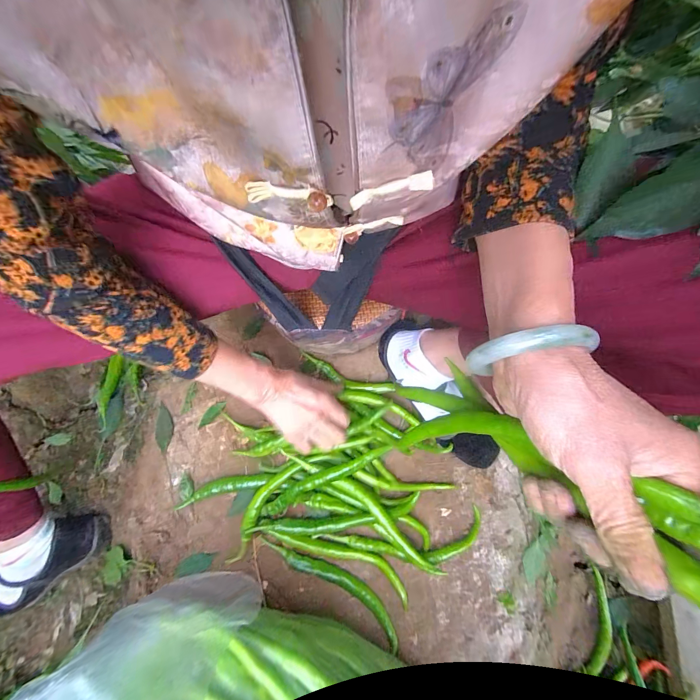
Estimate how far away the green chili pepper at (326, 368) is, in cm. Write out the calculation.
Edge pixels: (302, 359), (346, 378)
Actual span ≈ 8.1 cm
Apparent span = sqrt((346 - 302)^2 + (378 - 359)^2) = 48 px
Focal length ≈ 330 px
Distance = focal length * actual span / apparent span = 330 * 8.1 / 48 = 55.7 cm
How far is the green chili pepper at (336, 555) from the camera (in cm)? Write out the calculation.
Edge pixels: (268, 531), (407, 601)
Actual span ≈ 23.5 cm
Apparent span = sqrt((407 - 268)^2 + (601 - 531)^2) = 156 px
Distance = focal length * actual span / apparent span = 330 * 23.5 / 156 = 49.7 cm
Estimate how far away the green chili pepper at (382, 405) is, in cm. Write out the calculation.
Edge pixels: (337, 395), (419, 422)
Actual span ≈ 13.8 cm
Apparent span = sqrt((419 - 337)^2 + (422 - 395)^2) = 86 px
Distance = focal length * actual span / apparent span = 330 * 13.8 / 86 = 53.0 cm
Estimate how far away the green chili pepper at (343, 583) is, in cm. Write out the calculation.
Edge pixels: (263, 538), (398, 652)
Actual span ≈ 26.1 cm
Apparent span = sqrt((398 - 263)^2 + (652 - 538)^2) = 177 px
Distance = focal length * actual span / apparent span = 330 * 26.1 / 177 = 48.7 cm
